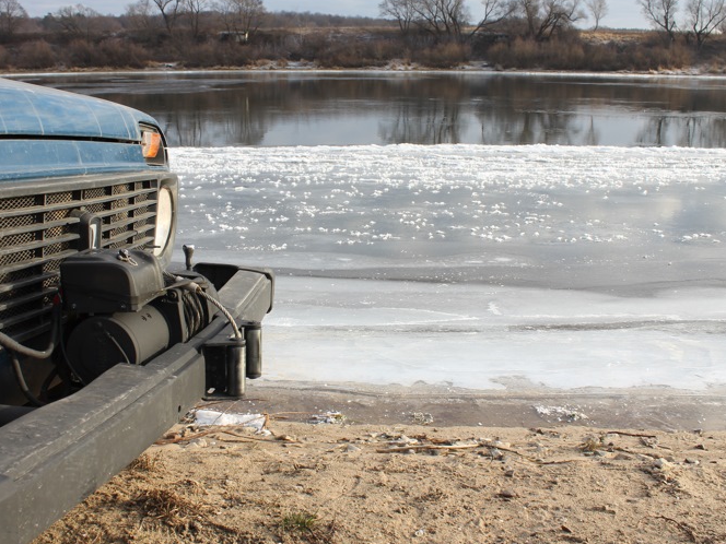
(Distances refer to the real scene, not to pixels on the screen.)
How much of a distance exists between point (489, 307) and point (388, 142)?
11901 millimetres

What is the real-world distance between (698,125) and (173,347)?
74.5 ft

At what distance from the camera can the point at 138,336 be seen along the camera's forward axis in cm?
245

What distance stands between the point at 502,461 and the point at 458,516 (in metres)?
0.57

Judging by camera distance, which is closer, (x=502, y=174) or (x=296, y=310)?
(x=296, y=310)

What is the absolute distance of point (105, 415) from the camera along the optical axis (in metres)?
2.05

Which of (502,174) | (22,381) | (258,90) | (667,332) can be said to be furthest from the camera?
(258,90)

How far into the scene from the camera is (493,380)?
452 cm

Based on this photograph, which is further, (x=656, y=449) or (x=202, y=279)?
(x=656, y=449)

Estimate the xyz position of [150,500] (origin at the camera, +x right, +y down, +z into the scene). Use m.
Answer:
(-0.74, 0.79, 2.89)

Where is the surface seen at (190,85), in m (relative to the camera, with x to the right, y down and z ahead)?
(-8.08, -8.75, 38.67)

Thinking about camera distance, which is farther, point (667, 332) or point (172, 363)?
point (667, 332)

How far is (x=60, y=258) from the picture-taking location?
2544mm

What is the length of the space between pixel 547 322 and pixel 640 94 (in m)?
35.7

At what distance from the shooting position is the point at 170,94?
1231 inches

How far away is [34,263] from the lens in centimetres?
240

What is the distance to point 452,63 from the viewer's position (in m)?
74.3

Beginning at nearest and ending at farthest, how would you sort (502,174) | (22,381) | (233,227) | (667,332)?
(22,381), (667,332), (233,227), (502,174)

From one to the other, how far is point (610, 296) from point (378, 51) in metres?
72.2

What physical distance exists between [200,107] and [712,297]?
69.4 ft

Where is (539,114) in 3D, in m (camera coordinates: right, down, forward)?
(5.32, -4.78, 25.51)

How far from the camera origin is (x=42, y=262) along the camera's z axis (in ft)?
7.99

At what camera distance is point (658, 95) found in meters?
37.6
